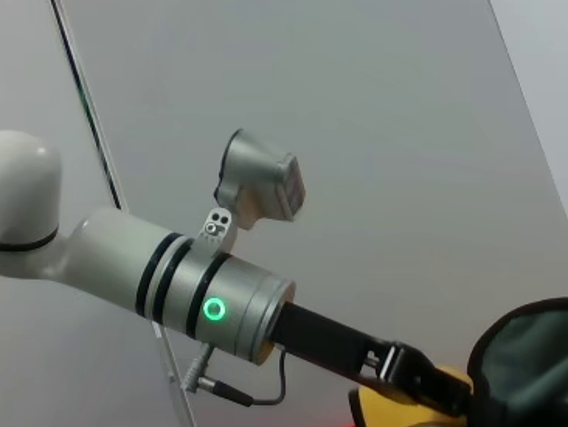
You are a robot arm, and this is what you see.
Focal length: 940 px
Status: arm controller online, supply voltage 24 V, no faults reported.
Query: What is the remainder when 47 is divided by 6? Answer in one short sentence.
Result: The remainder is 5.
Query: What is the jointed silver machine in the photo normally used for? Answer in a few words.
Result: Moving and handling objects.
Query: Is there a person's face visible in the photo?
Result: No, there is no face visible in the photo.
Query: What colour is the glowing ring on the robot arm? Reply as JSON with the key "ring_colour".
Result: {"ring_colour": "green"}
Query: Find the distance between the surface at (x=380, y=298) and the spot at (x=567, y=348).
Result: 241 millimetres
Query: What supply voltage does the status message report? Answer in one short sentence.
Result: The reported supply voltage is 24 V.
